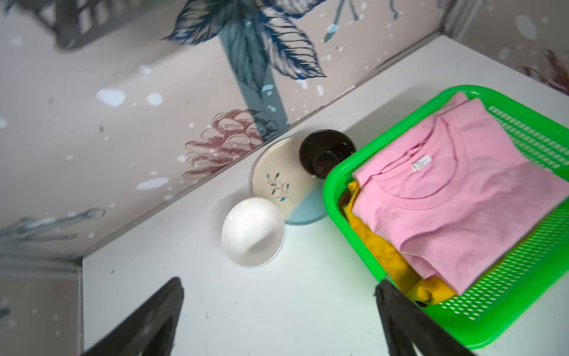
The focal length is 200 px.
Between the point at (72, 26) and the leaf-painted plate at (284, 181), the greater distance from the camera belongs to the leaf-painted plate at (284, 181).
Between the point at (290, 33) and the point at (204, 204), the greater distance from the camera belongs to the point at (204, 204).
Between the black bowl at (326, 152) and the point at (182, 38), the greater distance from the camera belongs to the black bowl at (326, 152).
Between the point at (92, 186) and the point at (471, 251), the greater distance from the camera belongs to the point at (92, 186).
Looking through the camera, the white bowl at (252, 231) is about 40 centimeters away.
The estimated distance from the black bowl at (326, 152) to the white bowl at (252, 231) is 22 centimeters.
